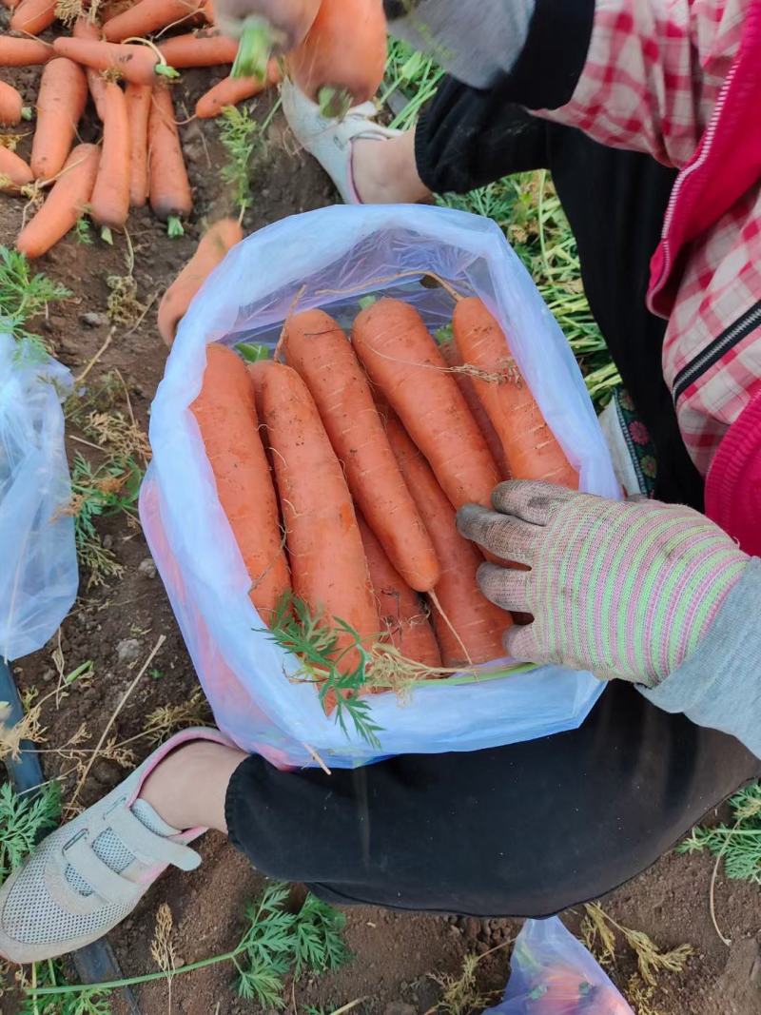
Roughly how far is the carrot with soil on it at [316, 513] from the striped knit glove at [604, 578] in the actual scene? Tell me briefly. Answer: roughly 21.1 centimetres
Roughly how far is the point at [676, 651] from the white sneaker at [332, 135] in the actual scene? Tell me briefly. Answer: roughly 59.3 centimetres
Roughly how far is the point at [487, 59] from the plastic bag of carrots at [360, 482] in the actual scene? Tell me briefly. Answer: roughly 30.4 centimetres
